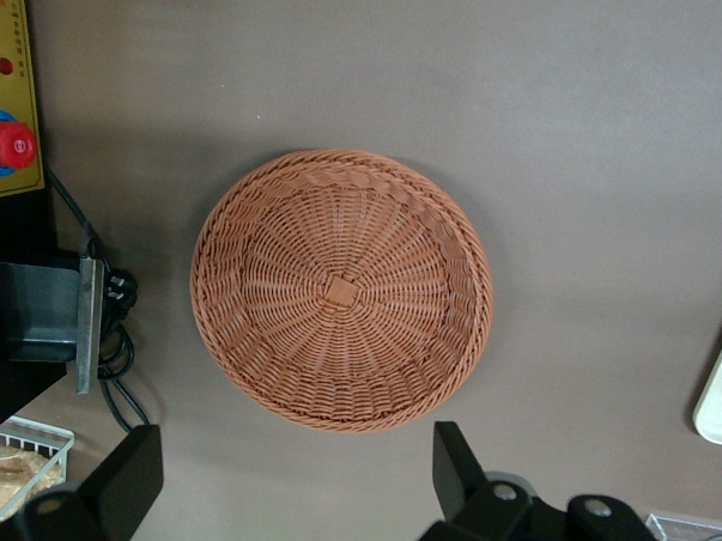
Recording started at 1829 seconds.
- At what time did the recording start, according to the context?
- 1829 seconds
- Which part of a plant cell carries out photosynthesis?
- The chloroplast
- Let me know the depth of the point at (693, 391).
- 498 millimeters.
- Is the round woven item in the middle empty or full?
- The round woven item is empty.
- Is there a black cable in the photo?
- Yes, there is a black cable on the left side.
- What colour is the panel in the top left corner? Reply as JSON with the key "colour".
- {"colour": "yellow"}
